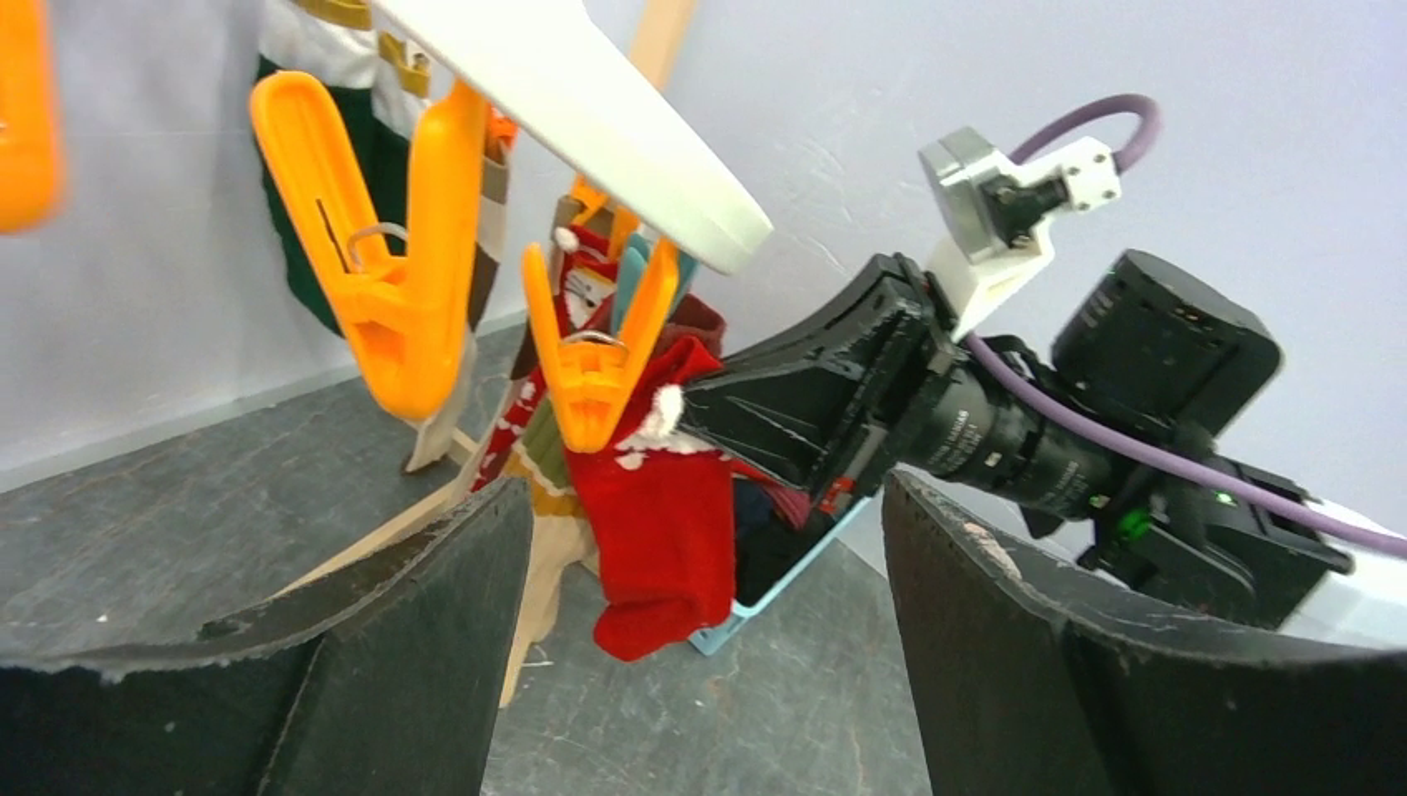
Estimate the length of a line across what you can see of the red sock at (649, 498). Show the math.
Physical size ≈ 7.1 cm
Opposite edges: (584, 506), (731, 490)
Size in pixels = √((731 − 584)² + (506 − 490)²) = 148 px
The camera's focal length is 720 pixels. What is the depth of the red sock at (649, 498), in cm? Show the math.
Depth = focal length × physical size ÷ size in pixels = 720 × 7.1 ÷ 148 = 34.5 cm
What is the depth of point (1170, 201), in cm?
57.1
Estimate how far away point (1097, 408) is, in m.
0.298
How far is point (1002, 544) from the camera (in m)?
0.104
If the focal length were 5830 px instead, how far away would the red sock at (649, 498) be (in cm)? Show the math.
Depth = focal length × physical size ÷ size in pixels = 5830 × 7.1 ÷ 148 = 279.7 cm
